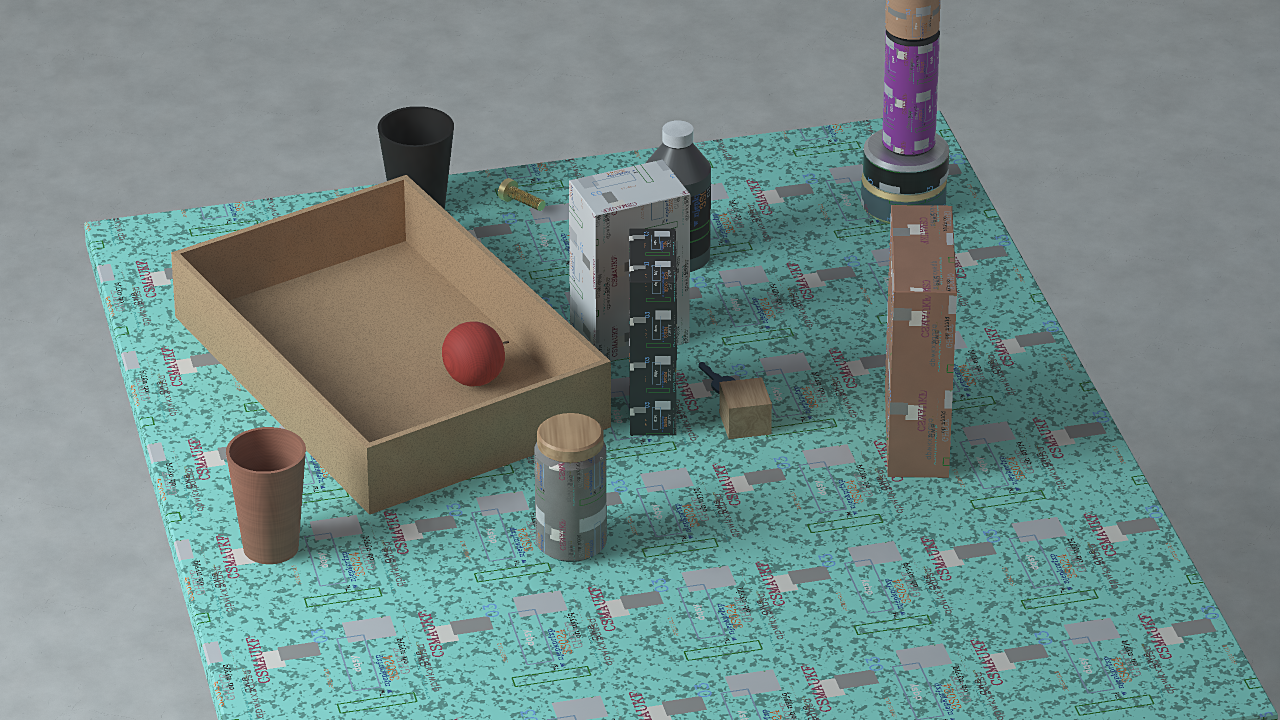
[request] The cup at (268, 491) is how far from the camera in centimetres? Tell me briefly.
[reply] 441 cm or so.
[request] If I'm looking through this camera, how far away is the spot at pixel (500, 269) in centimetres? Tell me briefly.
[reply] That's 473 cm.
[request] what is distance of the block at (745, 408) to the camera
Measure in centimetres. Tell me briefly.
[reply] The depth is 461 cm.
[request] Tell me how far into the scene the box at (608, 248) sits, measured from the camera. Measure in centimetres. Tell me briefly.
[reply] Estimated at 465 cm.
